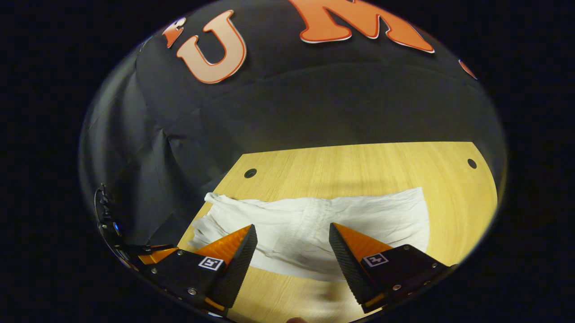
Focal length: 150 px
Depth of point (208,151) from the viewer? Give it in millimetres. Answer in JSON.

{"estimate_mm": 651}

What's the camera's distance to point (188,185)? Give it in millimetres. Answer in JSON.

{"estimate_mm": 677}

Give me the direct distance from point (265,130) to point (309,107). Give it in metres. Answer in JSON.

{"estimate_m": 0.190}

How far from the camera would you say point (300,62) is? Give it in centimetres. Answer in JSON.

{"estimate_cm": 26.7}

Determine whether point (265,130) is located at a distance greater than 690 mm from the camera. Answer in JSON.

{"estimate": false}

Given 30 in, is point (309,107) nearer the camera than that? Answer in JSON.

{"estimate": true}

